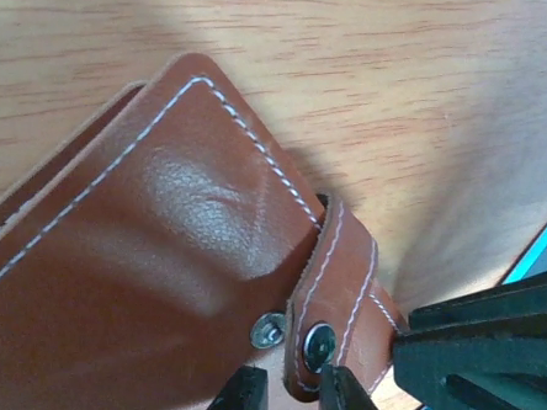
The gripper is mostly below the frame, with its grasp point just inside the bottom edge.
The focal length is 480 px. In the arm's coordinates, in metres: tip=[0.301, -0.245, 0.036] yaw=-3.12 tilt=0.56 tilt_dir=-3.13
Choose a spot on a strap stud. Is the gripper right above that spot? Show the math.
Strap stud: at (319, 344)
Where the gripper would land: (293, 392)
Error right in the image ≈ 0.006 m
Error up in the image ≈ 0.010 m
Image right, in the arm's axes = (cos(yaw), sin(yaw)) = (cos(-3.12), sin(-3.12)) = (-1.000, -0.022)
Image up, in the arm's axes = (-sin(yaw), cos(yaw)) = (0.022, -1.000)
Move = error right × image right + error up × image up = 0.006 × (-1.000, -0.022) + 0.010 × (0.022, -1.000) = (-0.006, -0.010) m
Goal = tip + move = (0.301, -0.245) + (-0.006, -0.010) = (0.295, -0.255) m
Length of the move = √((-0.006)² + (-0.010)²) = 0.012 m
Lined up (within 0.02 m)? 0.012 < 0.02, so yes
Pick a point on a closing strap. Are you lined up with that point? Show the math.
Closing strap: at (338, 287)
Where the gripper would land: (293, 392)
Error right in the image ≈ 0.013 m
Error up in the image ≈ 0.018 m
Image right, in the arm's axes = (cos(yaw), sin(yaw)) = (cos(-3.12), sin(-3.12)) = (-1.000, -0.022)
Image up, in the arm's axes = (-sin(yaw), cos(yaw)) = (0.022, -1.000)
Move = error right × image right + error up × image up = 0.013 × (-1.000, -0.022) + 0.018 × (0.022, -1.000) = (-0.013, -0.018) m
Goal = tip + move = (0.301, -0.245) + (-0.013, -0.018) = (0.288, -0.263) m
Length of the move = √((-0.013)² + (-0.018)²) = 0.022 m
Lined up (within 0.02 m)? 0.022 ≥ 0.02, so no
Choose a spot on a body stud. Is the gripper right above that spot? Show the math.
Body stud: at (266, 331)
Where the gripper would land: (293, 392)
Error right in the image ≈ -0.001 m
Error up in the image ≈ 0.010 m
Image right, in the arm's axes = (cos(yaw), sin(yaw)) = (cos(-3.12), sin(-3.12)) = (-1.000, -0.022)
Image up, in the arm's axes = (-sin(yaw), cos(yaw)) = (0.022, -1.000)
Move = error right × image right + error up × image up = -0.001 × (-1.000, -0.022) + 0.010 × (0.022, -1.000) = (0.001, -0.010) m
Goal = tip + move = (0.301, -0.245) + (0.001, -0.010) = (0.302, -0.255) m
Length of the move = √(0.001² + (-0.010)²) = 0.010 m
Lined up (within 0.02 m)? 0.010 < 0.02, so yes
